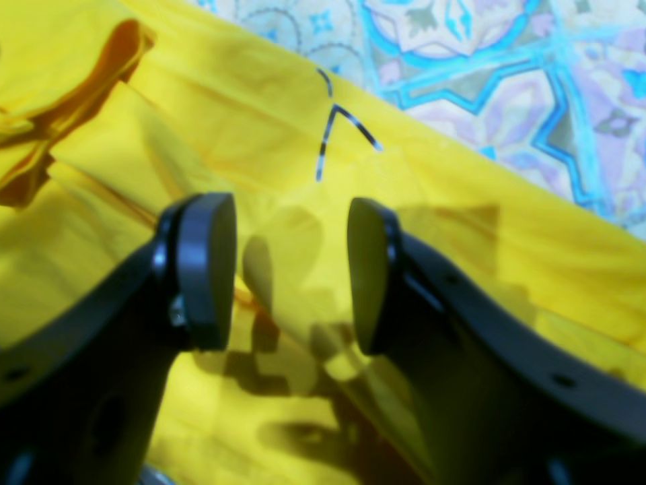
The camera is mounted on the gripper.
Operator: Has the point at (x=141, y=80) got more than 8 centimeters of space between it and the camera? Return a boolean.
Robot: True
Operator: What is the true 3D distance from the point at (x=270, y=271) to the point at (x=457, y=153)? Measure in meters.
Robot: 0.102 meters.
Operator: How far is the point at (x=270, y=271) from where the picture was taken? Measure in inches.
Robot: 6.6 inches.
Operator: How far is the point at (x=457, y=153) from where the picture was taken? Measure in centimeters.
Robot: 17.7 centimeters.
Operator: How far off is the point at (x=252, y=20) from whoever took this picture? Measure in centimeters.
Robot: 18.7 centimeters.
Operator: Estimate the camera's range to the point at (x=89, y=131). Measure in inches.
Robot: 6.7 inches.
